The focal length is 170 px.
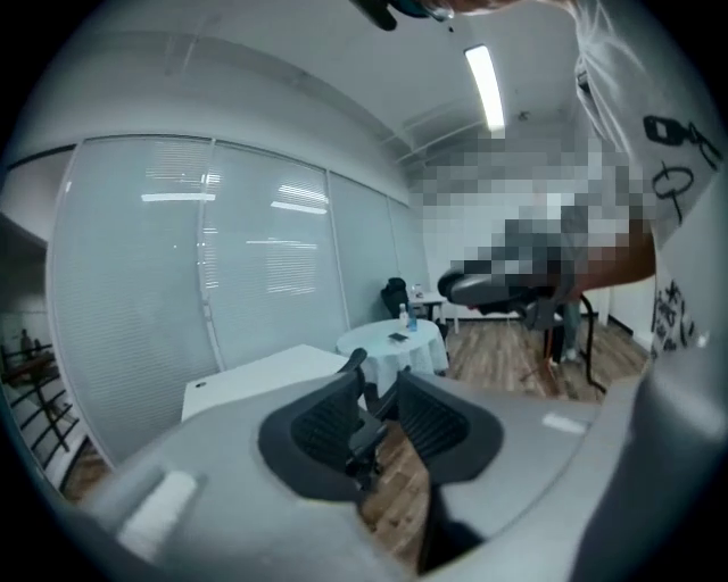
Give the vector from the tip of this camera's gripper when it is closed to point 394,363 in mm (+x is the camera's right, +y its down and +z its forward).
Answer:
(151, 374, 851)

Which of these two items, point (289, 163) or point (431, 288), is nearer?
point (289, 163)

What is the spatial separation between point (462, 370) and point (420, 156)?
4.004 metres

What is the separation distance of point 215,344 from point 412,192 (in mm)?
4151

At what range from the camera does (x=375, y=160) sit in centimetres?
255.6

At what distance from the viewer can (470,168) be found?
265.6cm

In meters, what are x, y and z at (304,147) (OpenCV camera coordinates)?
(-0.725, -1.663, 1.571)

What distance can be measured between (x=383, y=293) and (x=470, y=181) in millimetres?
2936

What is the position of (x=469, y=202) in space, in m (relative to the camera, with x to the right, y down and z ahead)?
(2.026, -1.755, 2.899)

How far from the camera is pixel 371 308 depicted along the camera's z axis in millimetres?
2272

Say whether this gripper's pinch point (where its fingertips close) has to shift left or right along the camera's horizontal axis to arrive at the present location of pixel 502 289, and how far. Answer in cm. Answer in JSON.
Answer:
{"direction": "right", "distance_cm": 11.8}

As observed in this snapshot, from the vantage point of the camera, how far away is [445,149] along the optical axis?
108.23 inches

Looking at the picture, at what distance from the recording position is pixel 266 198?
1335mm

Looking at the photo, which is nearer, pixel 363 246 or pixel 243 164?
pixel 243 164

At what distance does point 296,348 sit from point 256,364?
379 mm

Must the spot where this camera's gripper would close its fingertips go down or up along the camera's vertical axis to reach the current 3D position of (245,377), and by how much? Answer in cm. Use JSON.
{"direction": "down", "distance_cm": 49.8}

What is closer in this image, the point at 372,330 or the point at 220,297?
the point at 220,297

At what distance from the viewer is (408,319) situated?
152.8cm

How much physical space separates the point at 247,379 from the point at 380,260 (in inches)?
82.81

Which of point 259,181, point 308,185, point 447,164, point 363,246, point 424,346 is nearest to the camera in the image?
point 424,346

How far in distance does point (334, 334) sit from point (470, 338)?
233.7cm

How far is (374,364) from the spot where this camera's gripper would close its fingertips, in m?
0.953

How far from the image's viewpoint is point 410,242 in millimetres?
3159

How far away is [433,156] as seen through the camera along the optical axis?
113.29 inches

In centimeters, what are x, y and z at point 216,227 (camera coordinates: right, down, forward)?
(-116.4, -49.0, 103.3)

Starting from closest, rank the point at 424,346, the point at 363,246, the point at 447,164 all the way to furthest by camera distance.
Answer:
1. the point at 424,346
2. the point at 363,246
3. the point at 447,164

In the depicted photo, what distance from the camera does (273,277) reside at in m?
1.391
